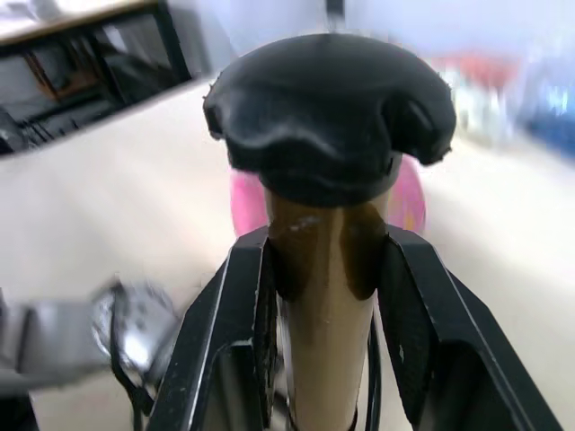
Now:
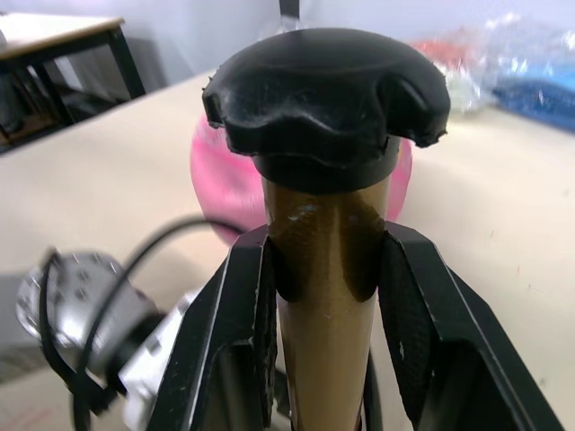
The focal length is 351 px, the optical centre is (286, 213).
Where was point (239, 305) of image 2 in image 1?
on the gripper
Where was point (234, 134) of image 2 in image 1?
on the gripper
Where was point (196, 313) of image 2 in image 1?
on the gripper
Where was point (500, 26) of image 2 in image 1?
[549, 49]
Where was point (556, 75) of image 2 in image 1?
out of view
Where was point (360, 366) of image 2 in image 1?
on the gripper
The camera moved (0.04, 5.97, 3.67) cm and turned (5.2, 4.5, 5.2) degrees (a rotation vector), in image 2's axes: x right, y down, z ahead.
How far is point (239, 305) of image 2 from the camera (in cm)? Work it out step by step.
Same point in image 1: it moves with the camera, so can't triangulate
Depth ~ 6.3 cm
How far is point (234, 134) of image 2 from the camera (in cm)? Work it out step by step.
Same point in image 1: it moves with the camera, so can't triangulate
Depth ~ 6.1 cm
